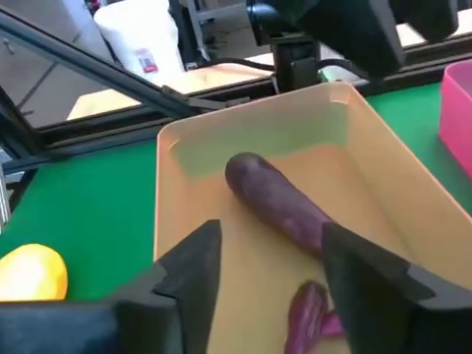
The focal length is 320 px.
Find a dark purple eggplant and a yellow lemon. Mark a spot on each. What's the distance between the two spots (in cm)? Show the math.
Dark purple eggplant: pixel (279, 205), depth: about 25.0 cm
Yellow lemon: pixel (29, 273), depth: about 23.3 cm
Offset in the image plane: about 19.3 cm
Depth offset = 25.0 - 23.3 = 1.7 cm
Straight-line distance = sqrt(offset in the image plane^2 + depth offset^2) = sqrt(19.3^2 + 1.7^2) = 19.4 cm
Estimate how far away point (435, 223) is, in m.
0.204
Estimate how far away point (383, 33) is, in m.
0.104
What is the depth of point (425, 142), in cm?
31.9
